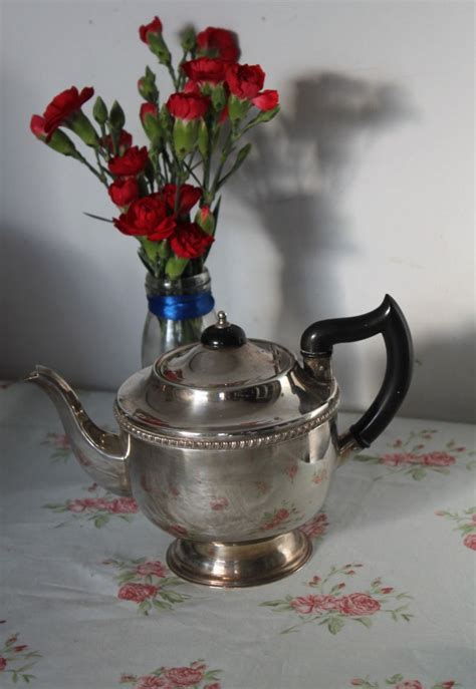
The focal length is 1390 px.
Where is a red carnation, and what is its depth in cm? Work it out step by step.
Location: (147, 219)
Edge pixels: (114, 219), (174, 220)
Span in the image = √((174 − 114)² + (220 − 219)²) = 60 px
Real span ≈ 4.6 cm
Distance = focal length × real span ÷ span in the image = 1390 × 4.6 ÷ 60 = 106.6 cm
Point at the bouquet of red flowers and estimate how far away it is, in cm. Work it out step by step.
Location: (171, 145)
Edge pixels: (139, 254), (215, 29)
Span in the image = √((215 − 139)² + (254 − 29)²) = 237 px
Real span ≈ 19.2 cm
Distance = focal length × real span ÷ span in the image = 1390 × 19.2 ÷ 237 = 112.6 cm
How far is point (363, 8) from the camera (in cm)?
116.8
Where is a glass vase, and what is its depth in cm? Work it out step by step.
Location: (176, 313)
Edge pixels: (142, 364), (206, 269)
Span in the image = √((206 − 142)² + (364 − 269)²) = 115 px
Real span ≈ 9.6 cm
Distance = focal length × real span ÷ span in the image = 1390 × 9.6 ÷ 115 = 116.0 cm
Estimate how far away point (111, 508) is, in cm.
112.4
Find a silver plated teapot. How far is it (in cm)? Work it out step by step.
Location: (234, 440)
Edge pixels: (113, 491), (409, 365)
Span in the image = √((409 − 113)² + (491 − 365)²) = 322 px
Real span ≈ 22.8 cm
Distance = focal length × real span ÷ span in the image = 1390 × 22.8 ÷ 322 = 98.4 cm
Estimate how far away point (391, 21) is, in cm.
116.4
